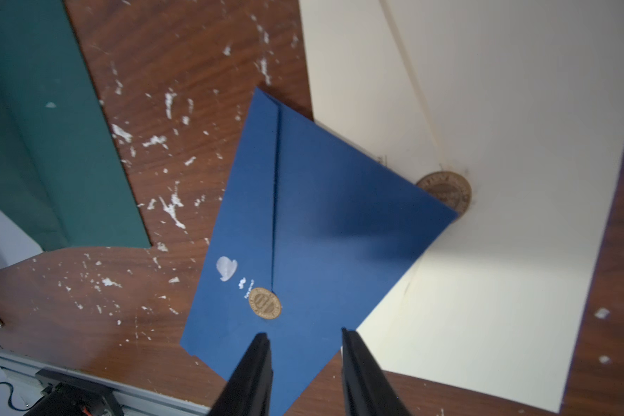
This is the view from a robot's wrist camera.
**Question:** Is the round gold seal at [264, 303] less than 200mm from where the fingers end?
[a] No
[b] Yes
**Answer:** b

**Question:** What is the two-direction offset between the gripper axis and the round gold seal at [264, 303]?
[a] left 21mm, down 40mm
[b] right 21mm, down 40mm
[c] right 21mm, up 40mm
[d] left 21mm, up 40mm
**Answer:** a

